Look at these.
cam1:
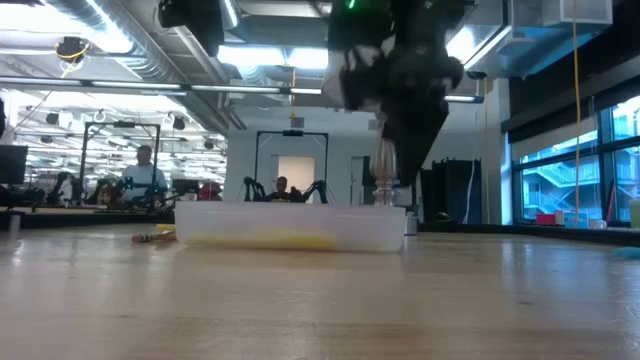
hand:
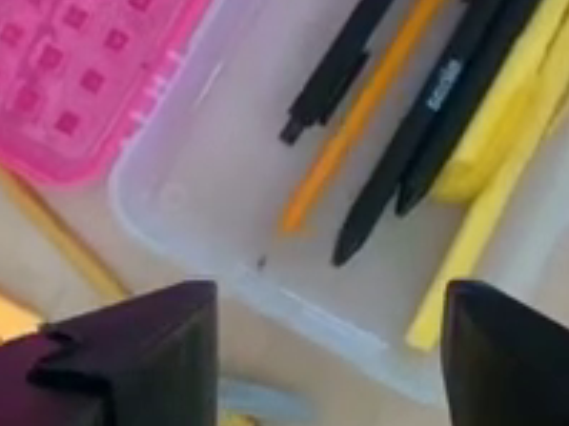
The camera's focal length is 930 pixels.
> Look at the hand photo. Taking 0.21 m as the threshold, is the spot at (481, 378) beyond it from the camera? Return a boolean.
false
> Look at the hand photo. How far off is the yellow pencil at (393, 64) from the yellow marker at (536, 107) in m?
0.052 m
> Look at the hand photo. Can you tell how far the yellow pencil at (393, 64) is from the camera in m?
0.327 m
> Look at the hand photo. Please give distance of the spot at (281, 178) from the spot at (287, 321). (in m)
0.050 m
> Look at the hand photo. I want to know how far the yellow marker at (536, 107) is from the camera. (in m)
0.330 m
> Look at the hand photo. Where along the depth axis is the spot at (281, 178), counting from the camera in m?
0.328 m
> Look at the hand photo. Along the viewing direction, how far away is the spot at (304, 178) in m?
0.321 m
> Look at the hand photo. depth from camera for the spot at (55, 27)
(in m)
0.324 m
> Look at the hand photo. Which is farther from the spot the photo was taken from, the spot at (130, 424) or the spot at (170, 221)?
the spot at (170, 221)
